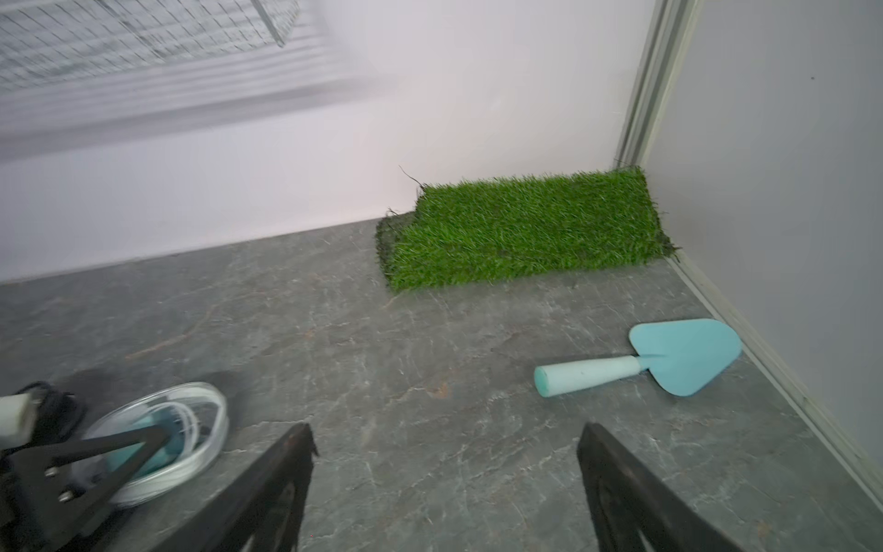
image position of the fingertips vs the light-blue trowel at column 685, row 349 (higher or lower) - Lower
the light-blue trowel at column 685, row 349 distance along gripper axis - 18 centimetres
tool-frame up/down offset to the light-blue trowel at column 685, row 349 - Down: 12 centimetres
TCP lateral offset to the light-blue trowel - Right: 24 centimetres
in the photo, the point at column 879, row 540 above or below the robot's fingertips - Below
